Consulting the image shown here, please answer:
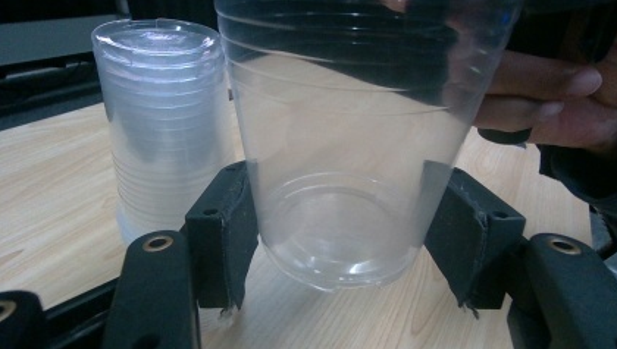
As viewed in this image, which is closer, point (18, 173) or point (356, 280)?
point (356, 280)

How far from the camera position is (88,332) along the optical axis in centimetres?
5.9

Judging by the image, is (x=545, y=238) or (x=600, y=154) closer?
(x=545, y=238)

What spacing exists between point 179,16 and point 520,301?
8.328ft

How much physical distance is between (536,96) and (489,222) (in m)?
0.087

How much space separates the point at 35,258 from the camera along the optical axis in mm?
245

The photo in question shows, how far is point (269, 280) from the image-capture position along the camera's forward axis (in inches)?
10.01

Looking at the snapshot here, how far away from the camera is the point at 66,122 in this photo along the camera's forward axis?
396mm

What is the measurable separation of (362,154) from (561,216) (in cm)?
41.3

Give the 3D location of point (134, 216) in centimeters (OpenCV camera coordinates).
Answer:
(-8.4, 2.0, 15.4)

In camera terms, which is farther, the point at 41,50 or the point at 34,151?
the point at 41,50

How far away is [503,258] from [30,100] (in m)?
2.003

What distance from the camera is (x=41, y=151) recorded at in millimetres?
345

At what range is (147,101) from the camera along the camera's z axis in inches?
4.86

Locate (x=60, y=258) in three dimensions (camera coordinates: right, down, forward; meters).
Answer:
(-0.193, 0.066, 0.247)

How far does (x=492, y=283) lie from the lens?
79 mm

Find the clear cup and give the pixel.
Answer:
(344, 166)

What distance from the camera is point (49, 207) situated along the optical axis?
286 mm
